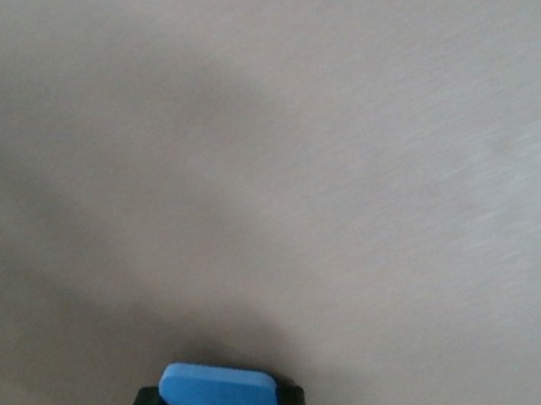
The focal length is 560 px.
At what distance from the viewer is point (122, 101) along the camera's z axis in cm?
14.8

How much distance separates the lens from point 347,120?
0.488 feet

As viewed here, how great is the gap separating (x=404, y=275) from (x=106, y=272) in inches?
3.23

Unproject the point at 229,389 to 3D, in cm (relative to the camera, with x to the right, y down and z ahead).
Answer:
(-1.1, 4.8, 14.3)

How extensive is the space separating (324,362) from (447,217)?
0.052 m

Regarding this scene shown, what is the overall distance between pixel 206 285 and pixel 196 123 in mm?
44

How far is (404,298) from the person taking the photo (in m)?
0.154

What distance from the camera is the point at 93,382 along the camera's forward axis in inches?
6.21

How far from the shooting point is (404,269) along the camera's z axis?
0.153m

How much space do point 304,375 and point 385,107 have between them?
3.03 inches

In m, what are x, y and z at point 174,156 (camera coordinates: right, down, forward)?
(-0.026, -0.012, 0.150)

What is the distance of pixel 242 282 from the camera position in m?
0.154

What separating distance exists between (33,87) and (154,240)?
0.052 m

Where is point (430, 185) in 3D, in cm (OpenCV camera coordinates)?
(4.3, -0.4, 15.1)

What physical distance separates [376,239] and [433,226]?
0.051 ft

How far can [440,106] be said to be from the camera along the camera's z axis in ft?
0.486

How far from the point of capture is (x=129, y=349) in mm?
156

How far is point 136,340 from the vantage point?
0.156m
